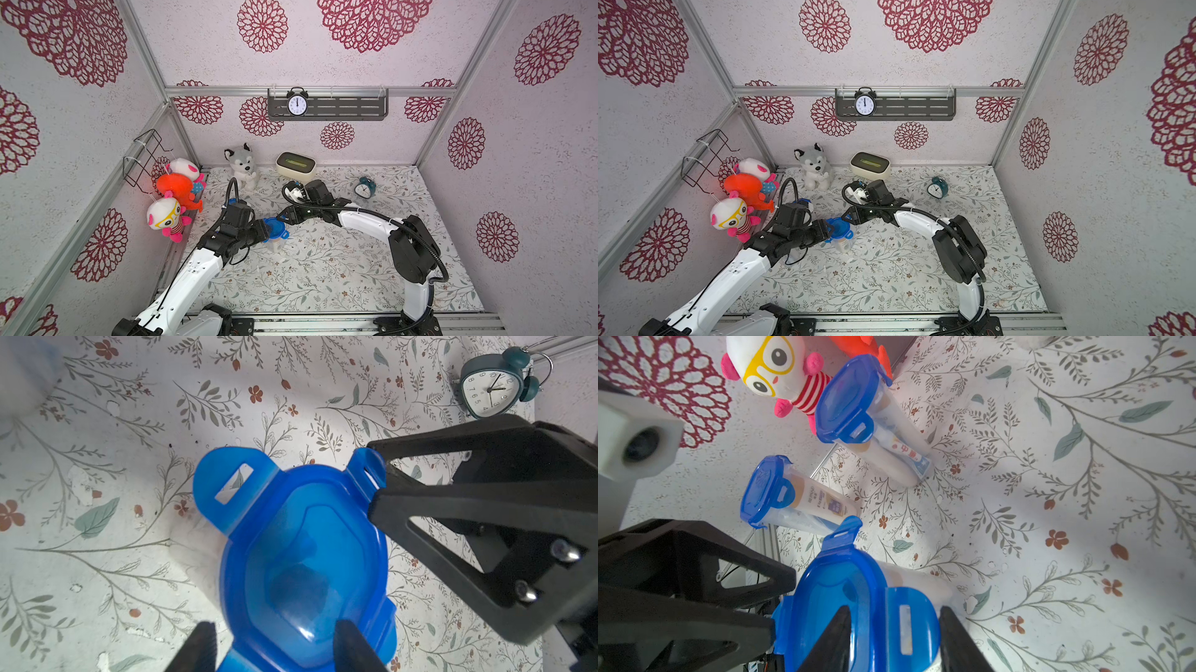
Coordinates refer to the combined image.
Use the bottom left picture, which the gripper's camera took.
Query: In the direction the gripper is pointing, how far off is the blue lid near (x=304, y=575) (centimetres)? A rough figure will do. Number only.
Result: 3
